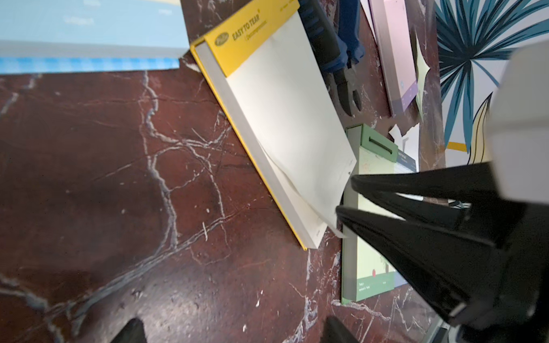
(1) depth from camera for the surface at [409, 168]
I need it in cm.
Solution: 37.2
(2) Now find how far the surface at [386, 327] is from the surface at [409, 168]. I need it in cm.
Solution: 17.7
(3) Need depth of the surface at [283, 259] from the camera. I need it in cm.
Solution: 18.7
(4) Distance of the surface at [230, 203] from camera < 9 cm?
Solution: No
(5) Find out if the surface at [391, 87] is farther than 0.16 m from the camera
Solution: Yes
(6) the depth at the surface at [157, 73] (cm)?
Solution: 12.0
